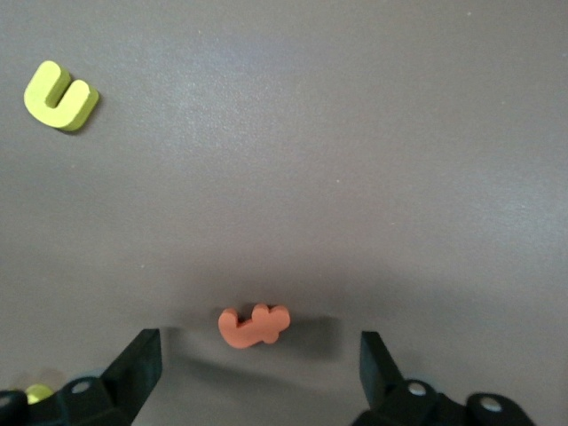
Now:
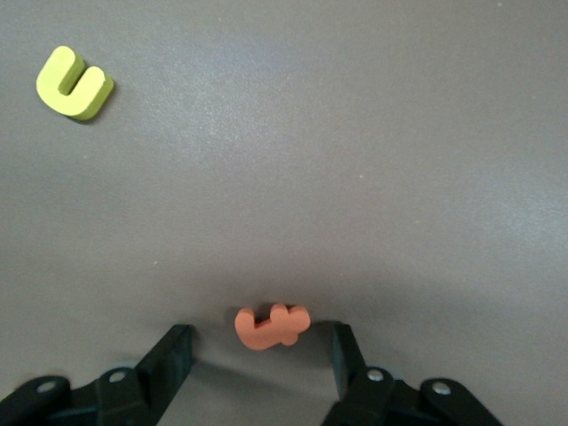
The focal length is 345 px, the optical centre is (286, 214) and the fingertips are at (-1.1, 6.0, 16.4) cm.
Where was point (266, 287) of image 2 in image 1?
[250, 288]
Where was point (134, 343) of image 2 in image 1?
[122, 341]
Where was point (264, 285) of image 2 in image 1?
[247, 286]
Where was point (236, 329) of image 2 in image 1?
[219, 328]
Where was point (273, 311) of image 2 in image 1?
[255, 311]
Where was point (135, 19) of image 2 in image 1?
[118, 32]
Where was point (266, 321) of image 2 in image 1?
[248, 321]
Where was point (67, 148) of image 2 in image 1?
[55, 158]
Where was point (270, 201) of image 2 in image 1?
[251, 206]
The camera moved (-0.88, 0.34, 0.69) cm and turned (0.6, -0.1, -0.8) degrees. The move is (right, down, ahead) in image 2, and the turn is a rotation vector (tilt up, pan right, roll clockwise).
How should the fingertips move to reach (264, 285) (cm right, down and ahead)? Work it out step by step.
In image 1: (247, 286)
Lens distortion: small
Corrected for the turn = (247, 286) rotated by (-0.6, 0.1, 0.8) degrees = (246, 289)
Parallax in x = 246 - 264 = -18 px
Pixels from centre = 246 - 286 = -40 px
Depth = (focal length * move right - pixels from centre * move ahead) / parallax = (345 * (-0.88) - (-40) * 0.69) / (-18) = (-303.6 - (-27.6)) / (-18) = -276 / (-18) = 15.3 cm
Right of the camera = (x - centre x) * depth / focal length = (264 - 286) * 15.3 / 345 = -1.0 cm
Down from the camera = (y - centre y) * depth / focal length = (285 - 214) * 15.3 / 345 = 3.1 cm
From the fingertips = (right, down, depth) - fingertips = (-1.0, 3.1, 15.3) - (-1.1, 6.0, 16.4) = (0.1, -2.9, -1.1) cm
Is that point where the fingertips would close? no
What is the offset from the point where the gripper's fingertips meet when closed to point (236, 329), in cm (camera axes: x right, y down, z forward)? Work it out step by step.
In image 1: (219, 328)
Lens distortion: small
Corrected for the turn = (219, 328) rotated by (-0.6, 0.1, 0.8) degrees = (218, 331)
Parallax in x = 218 - 236 = -18 px
Pixels from centre = 218 - 286 = -68 px
Depth = (focal length * move right - pixels from centre * move ahead) / parallax = (345 * (-0.88) - (-68) * 0.69) / (-18) = (-303.6 - (-46.92)) / (-18) = -256.68 / (-18) = 14.3 cm
Right of the camera = (x - centre x) * depth / focal length = (236 - 286) * 14.3 / 345 = -2.1 cm
Down from the camera = (y - centre y) * depth / focal length = (329 - 214) * 14.3 / 345 = 4.8 cm
From the fingertips = (right, down, depth) - fingertips = (-2.1, 4.8, 14.3) - (-1.1, 6.0, 16.4) = (-1.0, -1.2, -2.1) cm
Is that point where the fingertips would close? maybe
